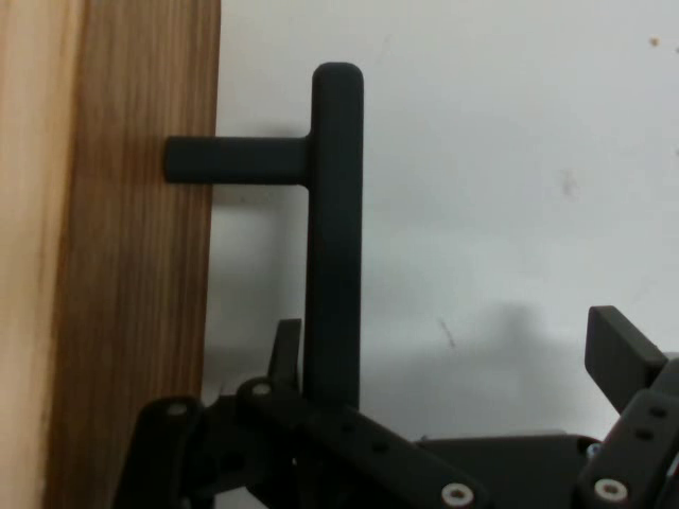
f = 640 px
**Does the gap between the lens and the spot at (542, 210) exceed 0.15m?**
Yes.

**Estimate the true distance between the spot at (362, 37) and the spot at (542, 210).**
About 0.093m.

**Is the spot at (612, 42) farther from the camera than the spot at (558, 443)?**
Yes.

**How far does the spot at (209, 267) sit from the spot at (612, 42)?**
About 0.168m.

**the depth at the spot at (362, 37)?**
About 0.243m.

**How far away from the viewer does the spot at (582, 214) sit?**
About 0.225m.

